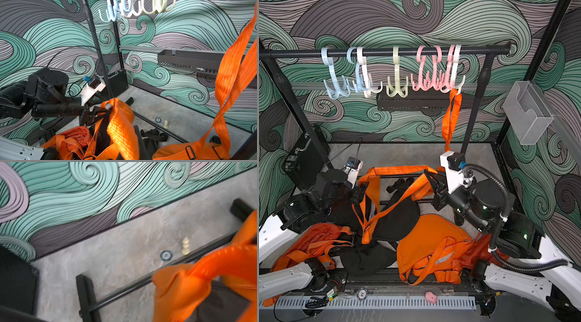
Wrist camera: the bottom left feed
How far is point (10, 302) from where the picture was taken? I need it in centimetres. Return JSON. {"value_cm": 43}
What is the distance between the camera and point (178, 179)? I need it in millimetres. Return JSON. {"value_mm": 614}
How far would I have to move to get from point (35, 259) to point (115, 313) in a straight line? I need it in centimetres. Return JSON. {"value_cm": 43}
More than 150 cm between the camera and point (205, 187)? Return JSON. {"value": false}
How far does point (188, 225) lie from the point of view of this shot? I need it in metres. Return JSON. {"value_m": 0.53}
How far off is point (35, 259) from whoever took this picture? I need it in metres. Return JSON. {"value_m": 0.67}
